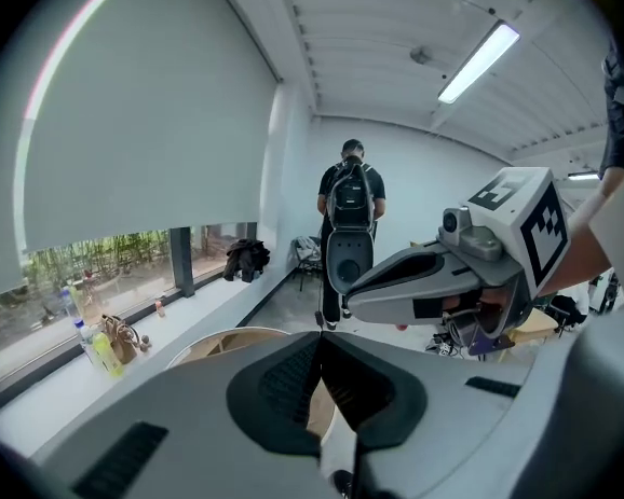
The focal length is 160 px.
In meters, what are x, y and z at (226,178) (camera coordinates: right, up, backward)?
(-0.700, 0.581, -1.200)

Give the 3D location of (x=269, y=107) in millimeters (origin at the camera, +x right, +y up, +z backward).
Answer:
(-509, 1647, -1529)

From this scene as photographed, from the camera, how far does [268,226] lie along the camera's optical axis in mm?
1890

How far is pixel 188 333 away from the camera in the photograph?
72.9cm

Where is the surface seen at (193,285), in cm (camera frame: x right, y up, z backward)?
(-88.7, -25.9, -106.6)

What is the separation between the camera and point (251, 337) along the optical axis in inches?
29.62

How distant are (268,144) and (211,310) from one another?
181.8cm

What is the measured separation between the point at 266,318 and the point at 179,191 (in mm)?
1351

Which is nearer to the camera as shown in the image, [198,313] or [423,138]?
[198,313]

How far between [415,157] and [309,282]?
2.893m

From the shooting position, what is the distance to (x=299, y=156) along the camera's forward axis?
88.68 inches

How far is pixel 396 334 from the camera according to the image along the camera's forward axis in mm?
1463

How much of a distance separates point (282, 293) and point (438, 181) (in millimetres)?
3270

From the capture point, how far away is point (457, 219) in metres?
0.119

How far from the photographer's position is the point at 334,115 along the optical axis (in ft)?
7.977

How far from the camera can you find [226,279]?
1411 millimetres

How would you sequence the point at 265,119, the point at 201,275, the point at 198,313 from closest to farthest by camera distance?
1. the point at 198,313
2. the point at 201,275
3. the point at 265,119

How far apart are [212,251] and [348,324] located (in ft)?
5.193

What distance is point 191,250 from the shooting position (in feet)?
3.959

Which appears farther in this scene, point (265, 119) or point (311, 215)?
point (311, 215)

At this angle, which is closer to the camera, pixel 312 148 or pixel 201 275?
pixel 201 275

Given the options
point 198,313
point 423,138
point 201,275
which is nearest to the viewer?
point 198,313

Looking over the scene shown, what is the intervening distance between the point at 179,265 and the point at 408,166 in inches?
133.20
